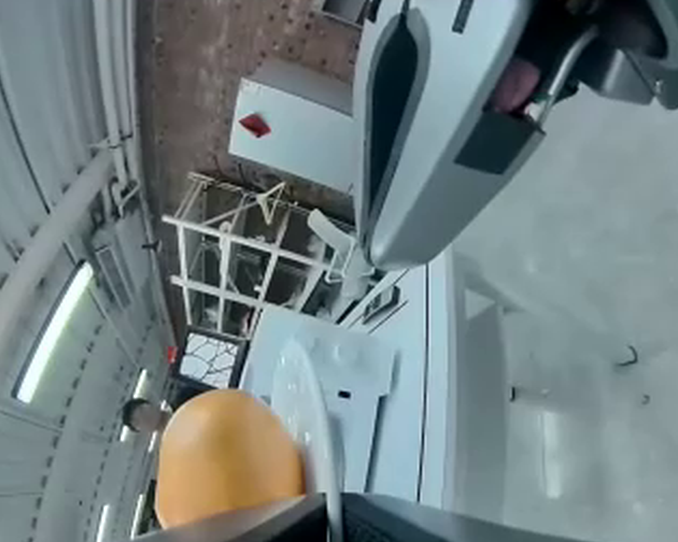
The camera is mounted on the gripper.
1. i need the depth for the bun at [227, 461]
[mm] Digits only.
116
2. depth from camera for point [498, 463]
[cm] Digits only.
44.7
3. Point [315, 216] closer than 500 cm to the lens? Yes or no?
Yes.
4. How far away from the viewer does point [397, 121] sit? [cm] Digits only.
13.1
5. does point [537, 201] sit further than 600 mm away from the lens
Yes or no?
Yes.
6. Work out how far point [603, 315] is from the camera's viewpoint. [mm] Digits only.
891
